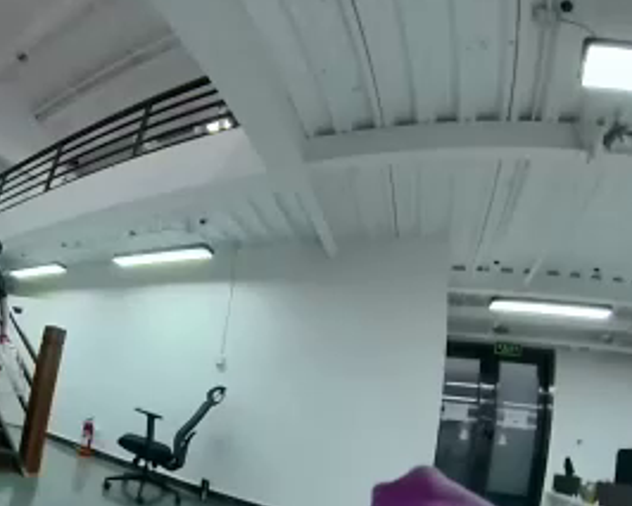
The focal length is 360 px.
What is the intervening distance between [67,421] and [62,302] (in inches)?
66.04

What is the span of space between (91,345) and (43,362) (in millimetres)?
1569

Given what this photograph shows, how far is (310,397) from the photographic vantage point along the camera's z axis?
2.889 m

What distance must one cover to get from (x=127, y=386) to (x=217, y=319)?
1.260 m

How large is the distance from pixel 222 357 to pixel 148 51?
4.649m

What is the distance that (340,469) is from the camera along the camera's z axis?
2.573 meters

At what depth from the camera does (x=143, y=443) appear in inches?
88.37

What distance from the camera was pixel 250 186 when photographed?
96.76 inches

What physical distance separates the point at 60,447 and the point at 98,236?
250.3cm

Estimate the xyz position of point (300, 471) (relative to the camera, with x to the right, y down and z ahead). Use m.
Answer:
(-0.021, 1.721, 2.601)

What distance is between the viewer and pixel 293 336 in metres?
3.168

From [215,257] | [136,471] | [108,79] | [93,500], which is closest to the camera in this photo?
[93,500]

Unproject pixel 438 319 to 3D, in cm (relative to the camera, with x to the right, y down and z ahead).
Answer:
(99.4, 49.3, 302.3)

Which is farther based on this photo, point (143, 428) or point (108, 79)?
point (108, 79)

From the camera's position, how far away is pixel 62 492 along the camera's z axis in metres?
1.620

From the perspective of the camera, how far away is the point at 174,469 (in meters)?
2.338

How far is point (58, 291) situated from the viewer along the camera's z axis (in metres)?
4.086

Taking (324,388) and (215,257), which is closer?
(324,388)

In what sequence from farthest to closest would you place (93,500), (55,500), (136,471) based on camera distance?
(136,471) > (93,500) > (55,500)

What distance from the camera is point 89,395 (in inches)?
128.61

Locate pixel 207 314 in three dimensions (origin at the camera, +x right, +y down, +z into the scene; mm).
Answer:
(-1042, 588, 3436)

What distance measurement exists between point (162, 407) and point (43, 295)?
109.19 inches

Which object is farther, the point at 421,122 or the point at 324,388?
the point at 324,388
